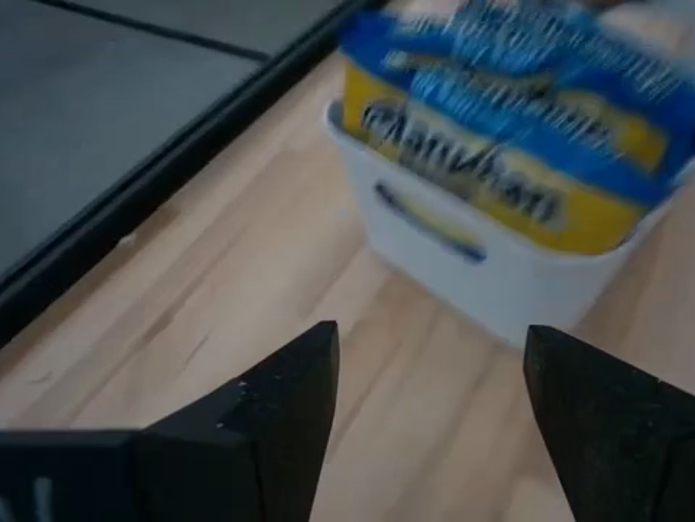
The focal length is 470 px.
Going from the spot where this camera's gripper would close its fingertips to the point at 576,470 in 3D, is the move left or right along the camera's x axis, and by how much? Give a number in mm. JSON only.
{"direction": "right", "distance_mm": 19}

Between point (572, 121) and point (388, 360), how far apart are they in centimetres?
12.9

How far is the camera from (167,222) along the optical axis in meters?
0.296

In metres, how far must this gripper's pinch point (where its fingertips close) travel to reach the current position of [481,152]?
0.073

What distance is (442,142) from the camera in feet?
0.526

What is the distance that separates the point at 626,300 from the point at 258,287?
18.7cm

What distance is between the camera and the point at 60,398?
0.763 ft

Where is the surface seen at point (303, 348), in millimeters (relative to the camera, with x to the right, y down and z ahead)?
(-8, 16, 89)

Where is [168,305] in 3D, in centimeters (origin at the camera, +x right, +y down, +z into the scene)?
(-9.3, 2.3, 25.7)

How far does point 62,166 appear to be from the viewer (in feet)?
6.153

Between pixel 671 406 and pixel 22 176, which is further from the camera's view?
pixel 22 176

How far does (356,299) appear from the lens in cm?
24.1

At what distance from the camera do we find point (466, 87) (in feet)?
0.518

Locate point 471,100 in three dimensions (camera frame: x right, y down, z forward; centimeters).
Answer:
(4.2, -5.3, 15.3)

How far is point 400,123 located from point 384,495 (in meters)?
0.143

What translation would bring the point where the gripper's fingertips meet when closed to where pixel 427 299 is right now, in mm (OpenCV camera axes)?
(19, -1, 127)

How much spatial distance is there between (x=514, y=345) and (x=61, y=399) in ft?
0.699

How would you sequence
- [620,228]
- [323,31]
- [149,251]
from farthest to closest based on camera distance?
[323,31]
[149,251]
[620,228]

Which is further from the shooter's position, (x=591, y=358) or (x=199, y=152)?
(x=199, y=152)

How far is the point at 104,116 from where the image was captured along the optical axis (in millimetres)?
2045

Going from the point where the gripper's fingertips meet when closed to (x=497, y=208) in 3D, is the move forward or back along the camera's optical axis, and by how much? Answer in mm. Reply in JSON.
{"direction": "forward", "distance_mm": 48}

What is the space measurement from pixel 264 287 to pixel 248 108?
0.152m

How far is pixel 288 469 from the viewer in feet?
0.235

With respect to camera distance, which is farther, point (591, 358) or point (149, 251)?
point (149, 251)

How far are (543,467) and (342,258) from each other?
141 mm

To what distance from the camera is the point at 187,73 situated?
7.136 feet

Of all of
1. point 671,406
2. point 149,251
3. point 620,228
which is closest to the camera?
point 671,406
